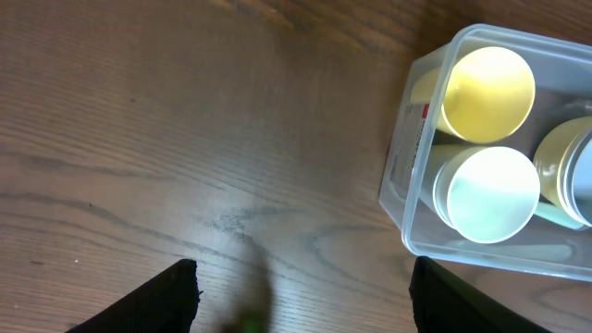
the yellow cup at [490, 91] forward offset from the jaw tips along the gripper's axis (cm) ... 20.5
the container at [556, 255] separation from fingertips (cm) ... 43.4
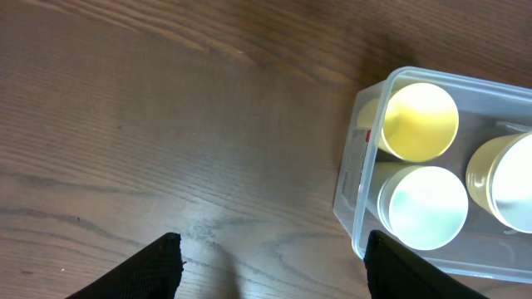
the container at [488, 250] forward offset from the jaw tips along the gripper's axis (cm) ... 20.5
the yellow cup at [420, 128] separation from fingertips (cm) ... 26.8
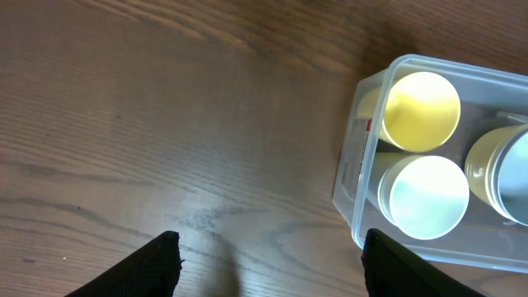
the yellow cup at [422, 110] forward offset from the jaw tips along the gripper's axis (cm) ... 20.8
the container at [487, 242] separation from fingertips (cm) ... 43.2
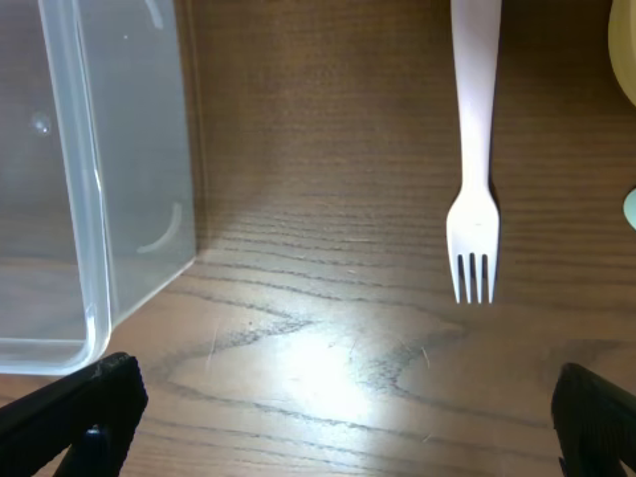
the container at [58, 240] forward offset from the jaw tips along the gripper's axis (cm) ... 15.6
the white fork at [473, 212] separation from fingertips (cm) ... 14.2
